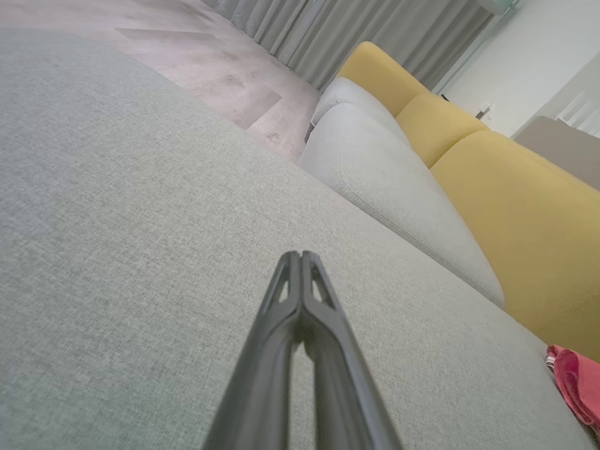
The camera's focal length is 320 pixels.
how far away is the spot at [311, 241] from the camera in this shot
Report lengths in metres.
0.291 metres
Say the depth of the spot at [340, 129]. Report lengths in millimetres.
1051 millimetres
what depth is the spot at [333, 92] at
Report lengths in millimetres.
1871 millimetres
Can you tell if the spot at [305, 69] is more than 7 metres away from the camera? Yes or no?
No
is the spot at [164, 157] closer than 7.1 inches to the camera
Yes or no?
No
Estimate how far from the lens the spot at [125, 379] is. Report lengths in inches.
5.3 inches
